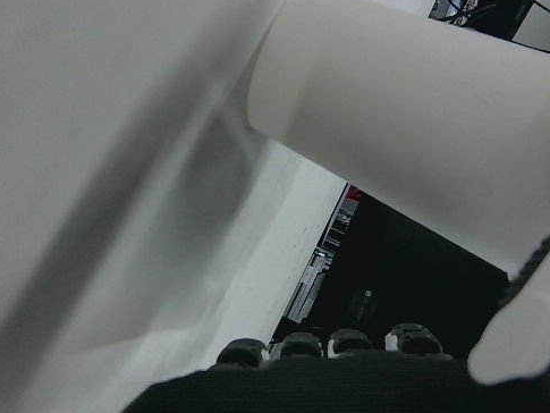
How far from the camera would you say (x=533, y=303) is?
0.08 m

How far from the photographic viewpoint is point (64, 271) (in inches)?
4.54

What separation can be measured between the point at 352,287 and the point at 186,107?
69.9cm

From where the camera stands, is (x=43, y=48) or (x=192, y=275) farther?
(x=192, y=275)

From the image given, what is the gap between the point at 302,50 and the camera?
0.16m

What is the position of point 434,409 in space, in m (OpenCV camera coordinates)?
(0.026, 0.033, 0.085)

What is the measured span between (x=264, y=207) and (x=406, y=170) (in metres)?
0.12

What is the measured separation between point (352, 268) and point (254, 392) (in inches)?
28.73

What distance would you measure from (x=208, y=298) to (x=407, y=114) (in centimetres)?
13.6

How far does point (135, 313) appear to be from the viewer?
0.17m

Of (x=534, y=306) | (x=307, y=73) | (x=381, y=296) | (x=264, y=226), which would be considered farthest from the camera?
(x=381, y=296)

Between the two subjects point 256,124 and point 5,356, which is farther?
point 256,124

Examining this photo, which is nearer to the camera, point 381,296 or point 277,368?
point 277,368

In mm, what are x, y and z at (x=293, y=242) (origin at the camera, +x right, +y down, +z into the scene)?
(15, 29, 426)

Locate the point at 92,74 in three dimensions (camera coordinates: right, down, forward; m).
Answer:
(-0.032, -0.023, 0.094)

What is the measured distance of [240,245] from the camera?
25.9cm

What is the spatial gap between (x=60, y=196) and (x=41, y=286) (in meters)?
0.02

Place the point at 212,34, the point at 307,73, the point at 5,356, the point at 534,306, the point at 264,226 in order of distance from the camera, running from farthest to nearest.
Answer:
the point at 264,226
the point at 307,73
the point at 212,34
the point at 5,356
the point at 534,306

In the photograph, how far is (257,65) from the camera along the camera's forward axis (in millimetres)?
168

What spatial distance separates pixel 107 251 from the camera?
130mm

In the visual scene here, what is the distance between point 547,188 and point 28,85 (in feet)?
0.40

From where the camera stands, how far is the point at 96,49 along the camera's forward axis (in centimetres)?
9.3

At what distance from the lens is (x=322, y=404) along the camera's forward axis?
88 mm
